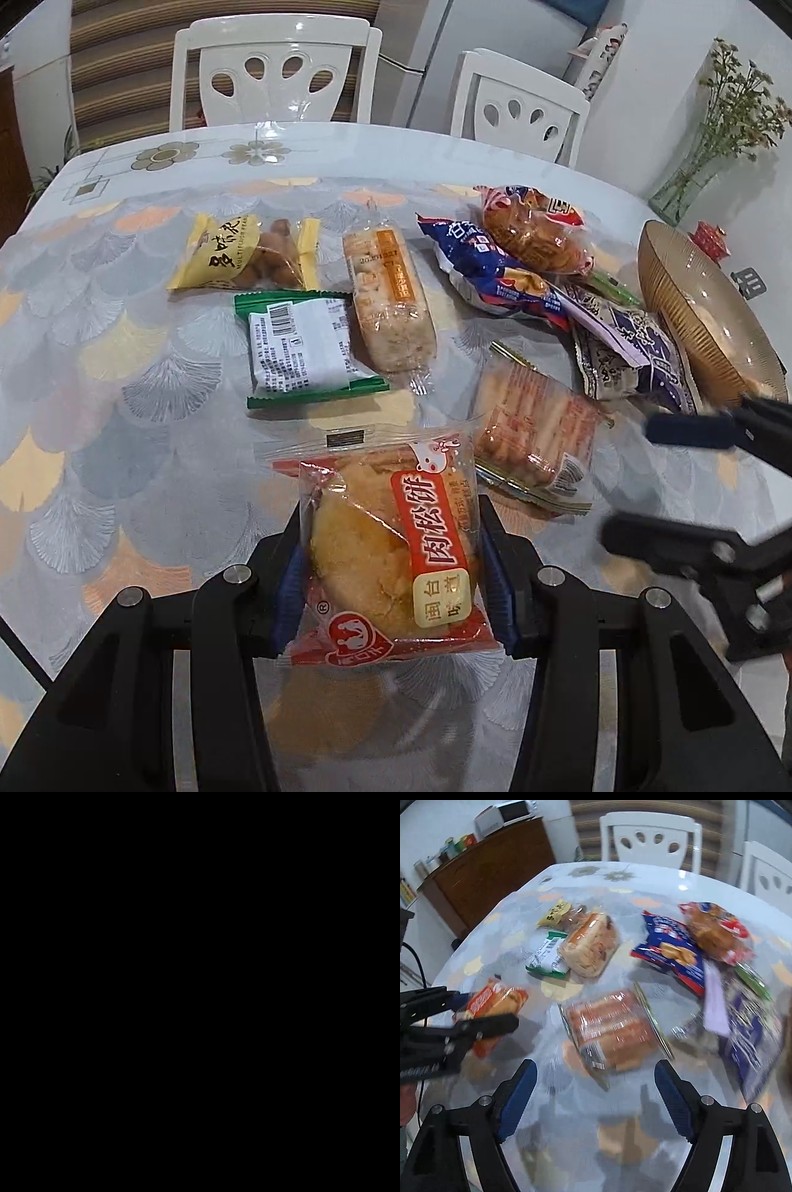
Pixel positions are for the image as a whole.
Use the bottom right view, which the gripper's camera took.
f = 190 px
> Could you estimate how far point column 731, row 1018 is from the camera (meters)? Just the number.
0.129
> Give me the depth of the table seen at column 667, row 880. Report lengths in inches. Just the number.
14.0
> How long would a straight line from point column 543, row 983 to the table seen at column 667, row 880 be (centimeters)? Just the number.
37.2
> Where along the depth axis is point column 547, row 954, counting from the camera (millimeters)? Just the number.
231
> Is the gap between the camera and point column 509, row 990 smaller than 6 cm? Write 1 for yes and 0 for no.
0
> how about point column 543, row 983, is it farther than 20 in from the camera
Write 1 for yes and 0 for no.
0
